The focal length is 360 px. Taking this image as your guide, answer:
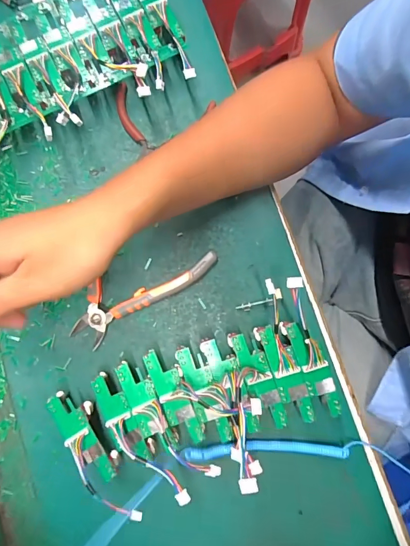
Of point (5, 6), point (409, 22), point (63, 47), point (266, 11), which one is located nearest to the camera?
point (409, 22)

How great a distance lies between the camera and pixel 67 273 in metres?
0.23

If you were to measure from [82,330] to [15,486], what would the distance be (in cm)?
15.6

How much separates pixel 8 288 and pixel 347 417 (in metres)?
0.32

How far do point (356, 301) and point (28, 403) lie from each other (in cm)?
39.2

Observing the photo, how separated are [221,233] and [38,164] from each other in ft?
0.68

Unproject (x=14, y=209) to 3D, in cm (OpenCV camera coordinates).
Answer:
(-19.8, -6.6, 35.2)

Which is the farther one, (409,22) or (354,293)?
(354,293)

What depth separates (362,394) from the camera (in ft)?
1.58

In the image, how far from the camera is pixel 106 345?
14.17 inches

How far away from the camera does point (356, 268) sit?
45.1cm

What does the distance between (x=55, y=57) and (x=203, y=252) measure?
241mm

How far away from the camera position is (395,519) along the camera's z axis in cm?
37.2

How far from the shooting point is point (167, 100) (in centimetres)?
36.5

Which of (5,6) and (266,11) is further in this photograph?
(266,11)

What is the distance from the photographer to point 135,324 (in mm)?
362

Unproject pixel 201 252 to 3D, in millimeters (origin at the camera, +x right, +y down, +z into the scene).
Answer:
(-5, -22, 368)

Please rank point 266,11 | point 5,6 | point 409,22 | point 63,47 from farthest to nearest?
point 266,11
point 5,6
point 63,47
point 409,22

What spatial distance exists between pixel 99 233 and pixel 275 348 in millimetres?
185

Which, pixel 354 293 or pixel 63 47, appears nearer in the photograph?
pixel 63 47

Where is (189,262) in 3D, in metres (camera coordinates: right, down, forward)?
(-0.017, -0.012, 0.367)

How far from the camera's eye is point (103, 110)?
0.36 m

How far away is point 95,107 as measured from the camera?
360mm
